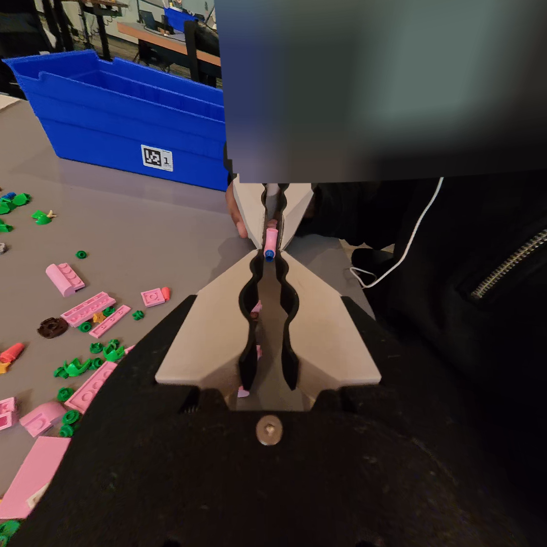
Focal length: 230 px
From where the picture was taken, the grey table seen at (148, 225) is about 27.9 centimeters away.
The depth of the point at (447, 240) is 20.7 centimeters.
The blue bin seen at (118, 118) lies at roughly 29.0 centimeters from the camera.
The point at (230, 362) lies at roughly 6.8 centimeters from the camera.
